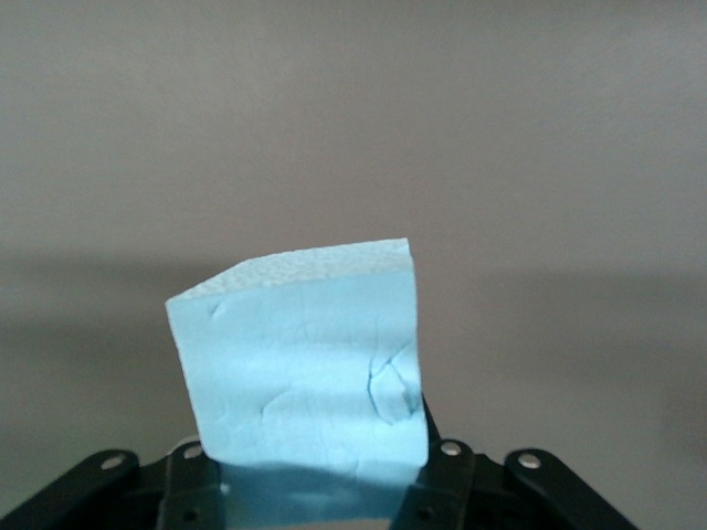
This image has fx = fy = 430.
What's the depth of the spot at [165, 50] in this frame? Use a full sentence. The z-distance from the camera to the spot at [165, 50] is 15.4 in.
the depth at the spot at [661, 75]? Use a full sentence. Relative to the camera, the spot at [661, 75] sits at a depth of 13.6 in.
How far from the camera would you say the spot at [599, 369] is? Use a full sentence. The range from the camera to the spot at [599, 369] is 16.2 in.
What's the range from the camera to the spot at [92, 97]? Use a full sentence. The scene depth at the spot at [92, 97] is 16.1 in.
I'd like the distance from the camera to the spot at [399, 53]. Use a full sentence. The spot at [399, 53] has a depth from the camera of 14.4 in.
